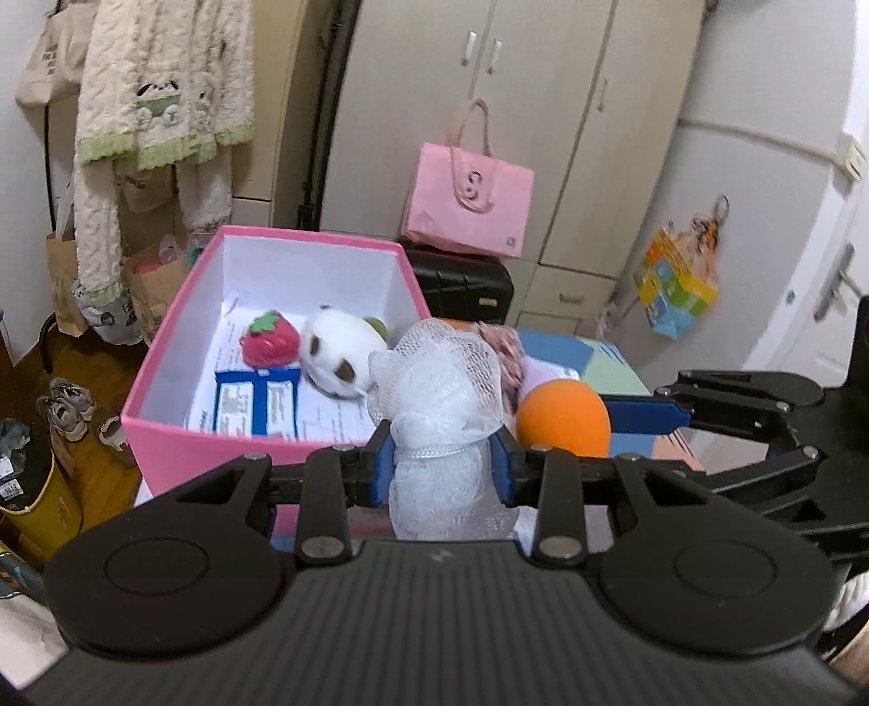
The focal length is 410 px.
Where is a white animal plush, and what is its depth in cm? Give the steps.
Position in the image: (339, 341)
Edge pixels: (323, 390), (353, 315)
Span in pixels = sqrt((353 - 323)^2 + (390 - 315)^2) = 81 px
True span: about 7.2 cm
Depth = focal length * true span / span in pixels = 410 * 7.2 / 81 = 36.4 cm
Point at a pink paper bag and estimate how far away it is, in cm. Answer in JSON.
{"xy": [468, 202], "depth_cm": 101.0}
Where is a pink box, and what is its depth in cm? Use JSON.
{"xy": [291, 273], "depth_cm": 42.8}
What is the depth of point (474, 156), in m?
0.996
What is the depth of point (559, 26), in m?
0.848
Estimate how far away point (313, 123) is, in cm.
116.0
